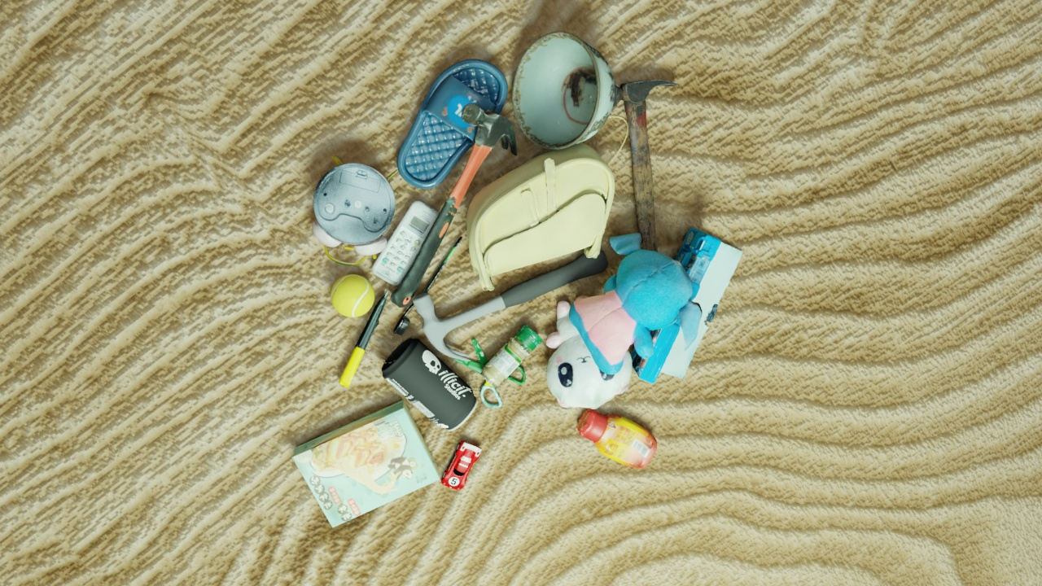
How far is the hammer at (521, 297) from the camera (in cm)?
117.9
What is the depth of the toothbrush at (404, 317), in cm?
117.0
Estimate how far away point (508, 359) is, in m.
1.17
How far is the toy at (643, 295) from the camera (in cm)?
111.4
